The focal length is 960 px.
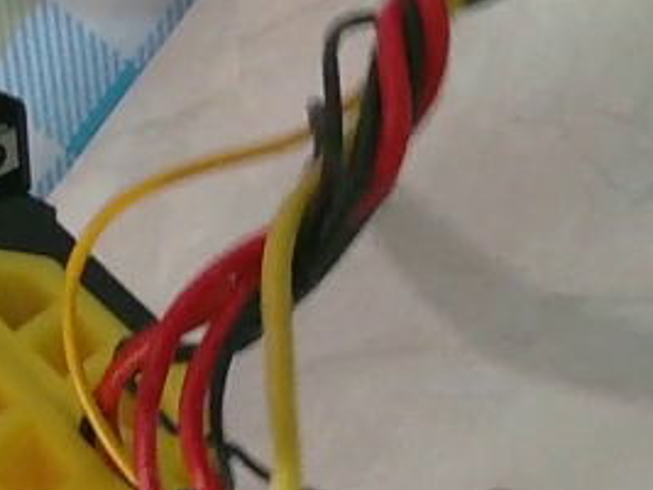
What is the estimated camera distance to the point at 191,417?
0.423ft

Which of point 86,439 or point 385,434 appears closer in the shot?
point 86,439

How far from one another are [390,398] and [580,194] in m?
0.114

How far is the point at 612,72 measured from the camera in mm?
428

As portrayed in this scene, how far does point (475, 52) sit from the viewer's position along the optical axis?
1.603 ft

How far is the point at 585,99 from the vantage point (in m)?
0.430

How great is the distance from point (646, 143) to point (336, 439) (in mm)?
176

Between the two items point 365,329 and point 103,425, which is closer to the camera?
point 103,425

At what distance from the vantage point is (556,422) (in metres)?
0.361

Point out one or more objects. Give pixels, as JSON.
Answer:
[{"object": "cables", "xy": [419, 23]}]

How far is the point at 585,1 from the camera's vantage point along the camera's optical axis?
1.507 ft

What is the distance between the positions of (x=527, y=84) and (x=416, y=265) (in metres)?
0.097

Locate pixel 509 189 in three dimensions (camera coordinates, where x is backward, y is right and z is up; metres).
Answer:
(-0.431, 0.078, 0.023)

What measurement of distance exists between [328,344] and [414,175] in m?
0.092

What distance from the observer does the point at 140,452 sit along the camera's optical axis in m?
0.128

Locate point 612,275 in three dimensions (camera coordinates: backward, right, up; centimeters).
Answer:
(-37.8, 10.7, -1.2)

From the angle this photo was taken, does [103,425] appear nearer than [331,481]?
Yes

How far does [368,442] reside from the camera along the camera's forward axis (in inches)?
16.15
